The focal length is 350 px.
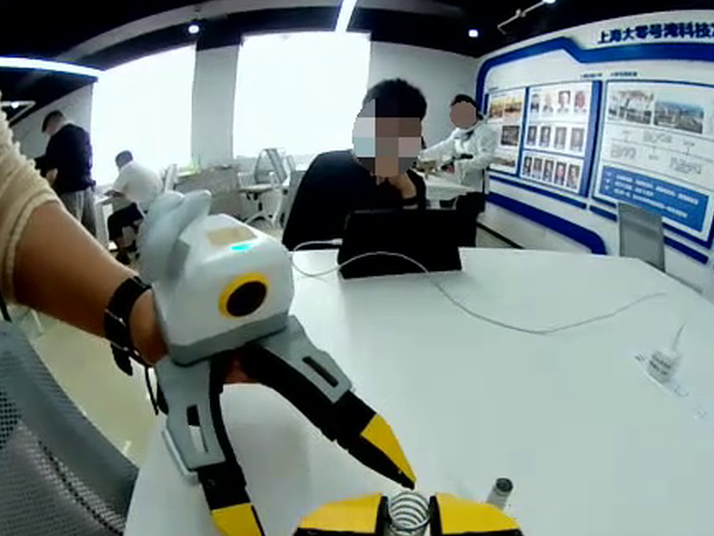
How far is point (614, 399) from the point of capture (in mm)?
283

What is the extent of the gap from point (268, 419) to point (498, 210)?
4.046m

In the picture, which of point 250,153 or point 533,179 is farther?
point 250,153

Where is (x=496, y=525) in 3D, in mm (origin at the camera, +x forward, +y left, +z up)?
(65, -34, -65)

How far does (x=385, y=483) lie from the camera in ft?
0.710

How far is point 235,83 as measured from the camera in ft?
12.559

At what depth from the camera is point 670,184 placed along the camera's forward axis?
1.527 metres

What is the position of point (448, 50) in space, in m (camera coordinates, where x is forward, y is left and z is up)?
(3.993, -1.086, 3.043)

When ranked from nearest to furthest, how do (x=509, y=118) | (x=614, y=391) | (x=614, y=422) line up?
(x=614, y=422), (x=614, y=391), (x=509, y=118)

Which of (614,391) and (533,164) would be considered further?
(533,164)

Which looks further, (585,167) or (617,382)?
(585,167)

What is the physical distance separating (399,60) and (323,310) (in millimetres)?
4551

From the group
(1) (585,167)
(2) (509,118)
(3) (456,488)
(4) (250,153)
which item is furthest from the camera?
(4) (250,153)

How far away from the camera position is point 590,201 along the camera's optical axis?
2340mm

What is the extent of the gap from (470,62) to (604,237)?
3231 mm

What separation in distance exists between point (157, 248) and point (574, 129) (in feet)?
10.668

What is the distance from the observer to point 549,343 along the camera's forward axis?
0.395 meters

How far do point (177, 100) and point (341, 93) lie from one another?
212.0cm

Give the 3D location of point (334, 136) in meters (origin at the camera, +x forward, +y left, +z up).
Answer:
(4.216, 0.320, 1.675)

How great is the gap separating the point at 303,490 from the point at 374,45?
4831 mm

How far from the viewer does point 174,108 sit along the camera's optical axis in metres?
3.749

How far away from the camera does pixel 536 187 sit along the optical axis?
3.082 m

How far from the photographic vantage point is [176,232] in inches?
6.01
